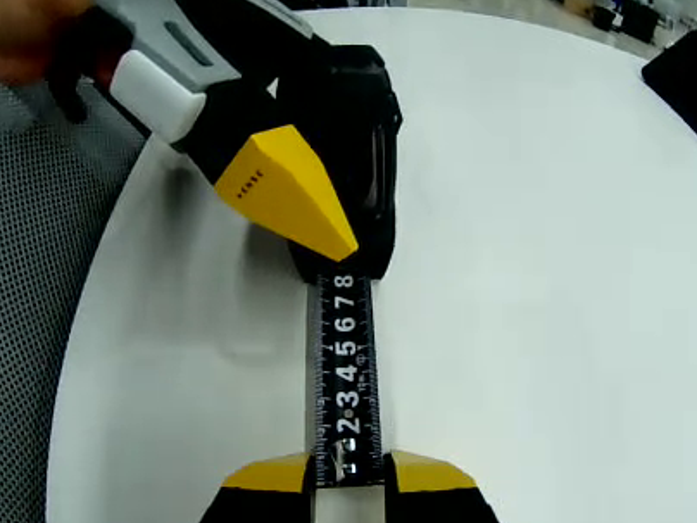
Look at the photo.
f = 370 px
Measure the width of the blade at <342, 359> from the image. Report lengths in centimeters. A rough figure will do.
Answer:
2
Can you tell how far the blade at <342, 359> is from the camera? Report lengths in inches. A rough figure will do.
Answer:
5
